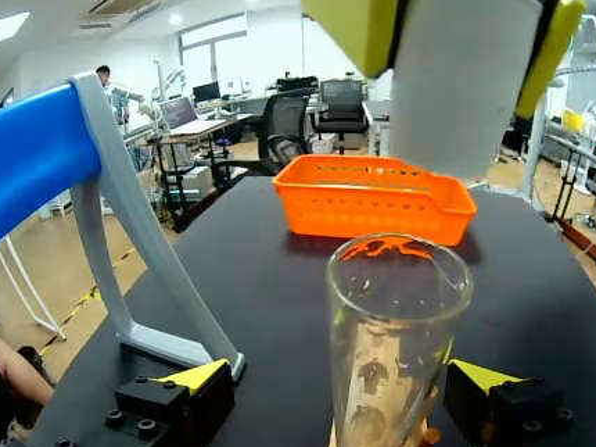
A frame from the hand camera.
**Question:** What distance separates the point at 149,93 from the camera?
Options: 109.7 centimetres | 483.7 centimetres | 230.3 centimetres
**Answer:** 483.7 centimetres

**Question:** Distance of the point at 563,136 from the lens?
Options: 674.1 centimetres | 304.5 centimetres | 453.1 centimetres | 1003.0 centimetres
**Answer:** 304.5 centimetres

**Question:** Based on this photo, what's the distance between the point at 92,190 and the point at 563,136?
Options: 800.8 centimetres | 1840.2 centimetres | 528.2 centimetres | 1213.9 centimetres
**Answer:** 528.2 centimetres

**Question:** Need to know the nearer one: the point at 143,152 or the point at 325,392.
Options: the point at 325,392 | the point at 143,152
**Answer:** the point at 325,392

**Question:** depth from camera for the point at 92,190
Options: 5.3 centimetres | 8.2 centimetres | 19.7 centimetres | 12.7 centimetres
**Answer:** 19.7 centimetres

